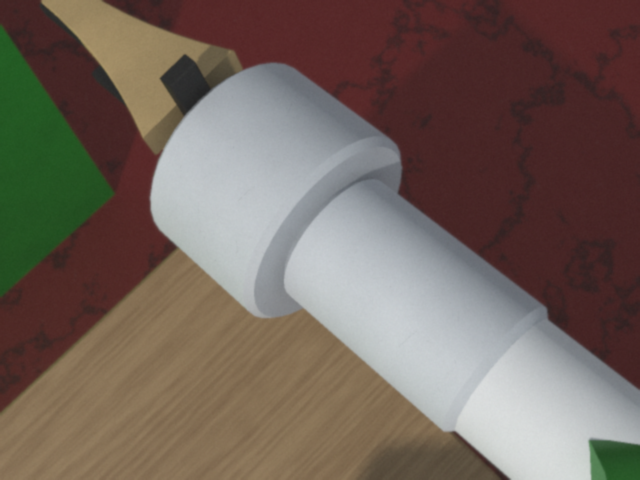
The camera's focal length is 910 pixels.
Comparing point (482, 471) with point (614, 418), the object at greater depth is point (482, 471).
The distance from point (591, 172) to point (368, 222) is one thousand one hundred seventeen millimetres.
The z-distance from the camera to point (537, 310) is two hundred seventy-six millimetres.
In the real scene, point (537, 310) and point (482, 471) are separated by two hundred forty-nine millimetres, point to point.
